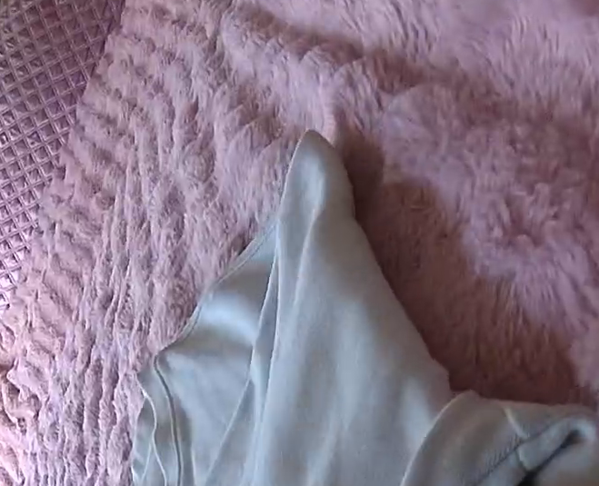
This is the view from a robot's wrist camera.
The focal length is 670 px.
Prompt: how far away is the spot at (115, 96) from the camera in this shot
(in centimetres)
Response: 139.9 centimetres, roughly.

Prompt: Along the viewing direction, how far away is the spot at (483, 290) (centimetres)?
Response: Somewhere near 17.2 centimetres.

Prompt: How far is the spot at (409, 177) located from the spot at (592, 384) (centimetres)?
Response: Just about 11.9 centimetres.

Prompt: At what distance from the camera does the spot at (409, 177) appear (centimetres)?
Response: It's about 22.9 centimetres away.

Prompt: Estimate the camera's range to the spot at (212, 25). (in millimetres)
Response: It's about 935 millimetres away.

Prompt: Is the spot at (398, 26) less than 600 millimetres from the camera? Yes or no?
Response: Yes.

